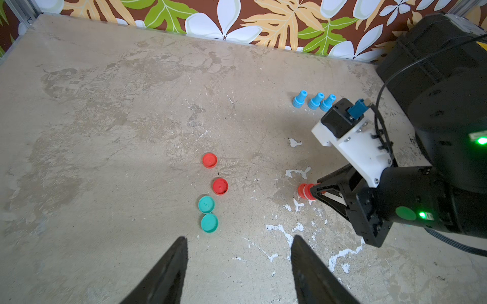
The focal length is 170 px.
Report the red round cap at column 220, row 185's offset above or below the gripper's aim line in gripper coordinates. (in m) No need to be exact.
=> Down: 0.10 m
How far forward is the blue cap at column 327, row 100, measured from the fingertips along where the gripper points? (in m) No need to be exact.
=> Approximately 0.38 m
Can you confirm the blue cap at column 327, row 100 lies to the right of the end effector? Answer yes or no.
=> Yes
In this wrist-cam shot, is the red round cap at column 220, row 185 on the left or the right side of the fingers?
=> Left
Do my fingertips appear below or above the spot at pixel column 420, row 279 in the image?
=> Above
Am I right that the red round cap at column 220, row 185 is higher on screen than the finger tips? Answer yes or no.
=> Yes
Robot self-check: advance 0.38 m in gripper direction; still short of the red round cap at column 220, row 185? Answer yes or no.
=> No
